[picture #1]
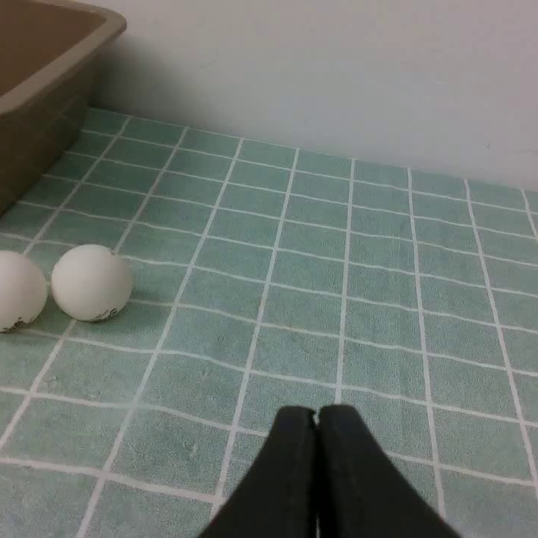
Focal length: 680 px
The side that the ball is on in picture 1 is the left.
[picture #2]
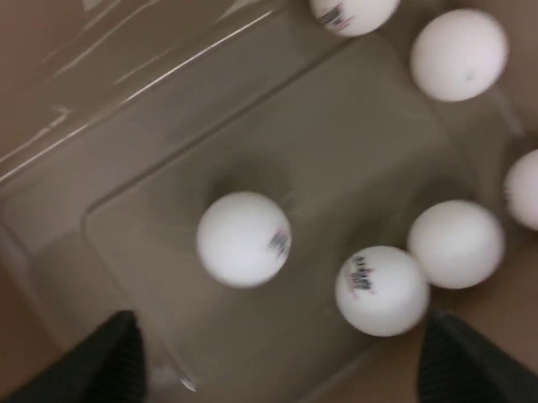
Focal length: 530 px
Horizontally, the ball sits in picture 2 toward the right.
